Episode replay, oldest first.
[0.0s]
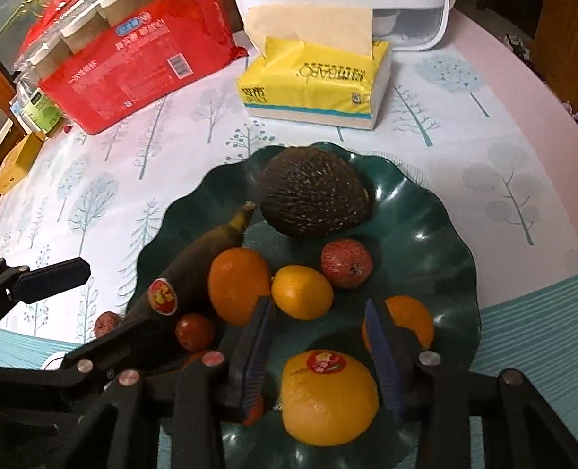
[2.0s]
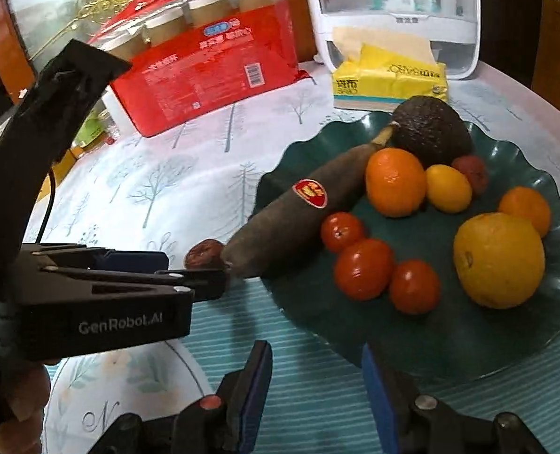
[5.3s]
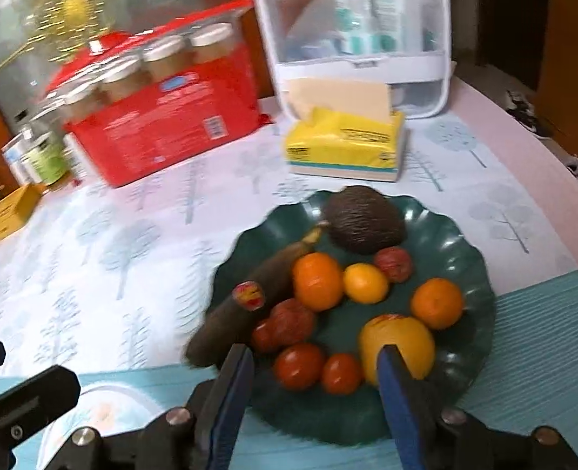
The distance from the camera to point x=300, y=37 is 16 in.
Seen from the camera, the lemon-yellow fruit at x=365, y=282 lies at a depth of 10 in.
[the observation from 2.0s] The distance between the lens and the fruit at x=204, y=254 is 7 in.
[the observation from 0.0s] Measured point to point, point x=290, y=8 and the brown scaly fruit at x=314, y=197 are 9 in apart.
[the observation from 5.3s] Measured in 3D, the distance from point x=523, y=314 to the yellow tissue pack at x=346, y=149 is 10 in.
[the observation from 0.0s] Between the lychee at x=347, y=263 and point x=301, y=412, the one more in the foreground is point x=301, y=412.
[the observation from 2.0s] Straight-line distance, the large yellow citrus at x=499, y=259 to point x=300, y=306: 4 in.
